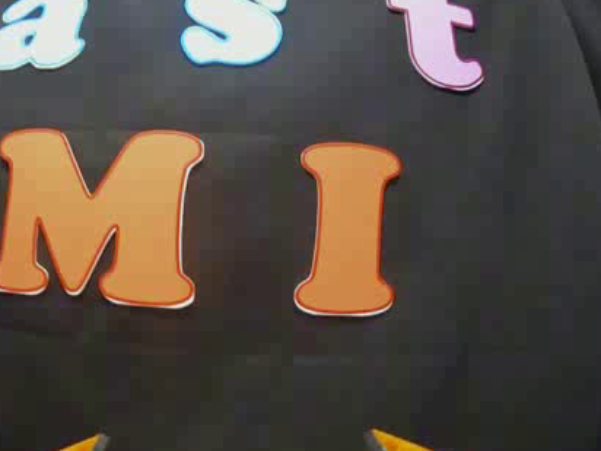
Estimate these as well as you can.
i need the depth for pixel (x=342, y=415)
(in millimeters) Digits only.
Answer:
672
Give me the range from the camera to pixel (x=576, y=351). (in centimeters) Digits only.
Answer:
68.8
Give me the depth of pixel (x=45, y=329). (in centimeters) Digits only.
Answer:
63.7
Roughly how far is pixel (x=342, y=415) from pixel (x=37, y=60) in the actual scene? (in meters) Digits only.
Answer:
0.858
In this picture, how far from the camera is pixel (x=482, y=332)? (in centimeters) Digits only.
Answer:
72.1
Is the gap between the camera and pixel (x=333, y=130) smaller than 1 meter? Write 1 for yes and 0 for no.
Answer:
1
